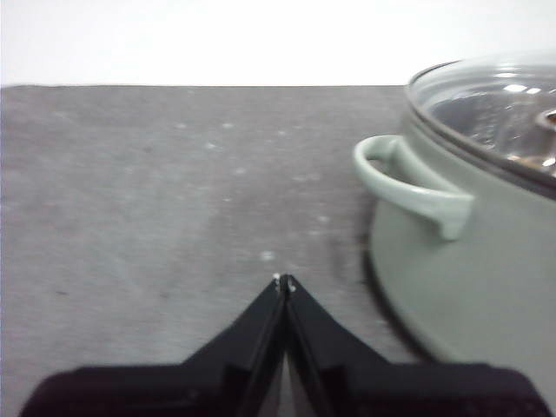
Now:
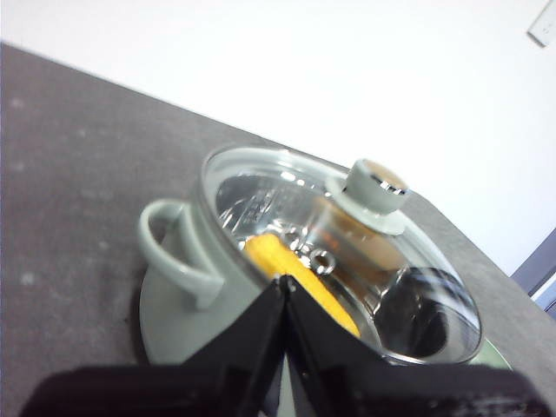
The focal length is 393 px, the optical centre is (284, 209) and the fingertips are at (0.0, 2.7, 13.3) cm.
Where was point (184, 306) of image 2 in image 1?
[427, 240]
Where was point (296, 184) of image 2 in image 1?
[528, 94]
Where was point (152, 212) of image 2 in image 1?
[365, 146]
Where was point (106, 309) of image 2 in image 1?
[340, 274]
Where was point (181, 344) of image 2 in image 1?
[432, 287]
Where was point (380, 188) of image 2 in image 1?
out of view
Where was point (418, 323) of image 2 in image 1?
out of view
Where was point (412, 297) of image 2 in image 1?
out of view
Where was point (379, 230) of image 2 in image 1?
out of view
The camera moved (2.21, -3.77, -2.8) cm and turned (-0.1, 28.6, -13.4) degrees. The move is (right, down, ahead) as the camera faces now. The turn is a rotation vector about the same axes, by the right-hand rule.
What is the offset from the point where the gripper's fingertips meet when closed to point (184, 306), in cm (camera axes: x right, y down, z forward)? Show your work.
Same point in image 1: (427, 240)
Lens distortion: small
Without the rotation = (427, 240) rotated by (0.1, -28.6, 13.4) degrees = (216, 246)
Shift in y = 246 − 306 = -60 px
Pixels from centre = 246 − 209 = 37 px
Depth = (focal length × move down − pixels from centre × move ahead) ÷ shift = (393 × (-3.77) − 37 × (-2.8)) ÷ (-60) = (-1481.61 − (-103.6)) ÷ (-60) = -1378.01 ÷ (-60) = 23.0 cm
Right of the camera = (x − centre x) × depth ÷ focal length = (184 − 284) × 23.0 ÷ 393 = -5.9 cm
Down from the camera = (y − centre y) × depth ÷ focal length = (306 − 209) × 23.0 ÷ 393 = 5.7 cm
From the fingertips = (right, down, depth) − fingertips = (-5.9, 5.7, 23.0) − (0.0, 2.7, 13.3) = (-5.9, 3.0, 9.7) cm
If I closed now, would that point be between the fingertips? no
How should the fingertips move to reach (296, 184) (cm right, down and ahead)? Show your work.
Same point in image 1: (528, 94)
Lens distortion: small
Without the rotation = (528, 94) rotated by (0.1, -28.6, 13.4) degrees = (324, 141)
Shift in y = 141 − 184 = -43 px
Pixels from centre = 141 − 209 = -68 px
Depth = (focal length × move down − pixels from centre × move ahead) ÷ shift = (393 × (-3.77) − (-68) × (-2.8)) ÷ (-43) = (-1481.61 − 190.4) ÷ (-43) = -1672.01 ÷ (-43) = 38.9 cm
Right of the camera = (x − centre x) × depth ÷ focal length = (296 − 284) × 38.9 ÷ 393 = 1.2 cm
Down from the camera = (y − centre y) × depth ÷ focal length = (184 − 209) × 38.9 ÷ 393 = -2.5 cm
From the fingertips = (right, down, depth) − fingertips = (1.2, -2.5, 38.9) − (0.0, 2.7, 13.3) = (1.2, -5.2, 25.6) cm
If I closed now, would that point be between the fingertips? no
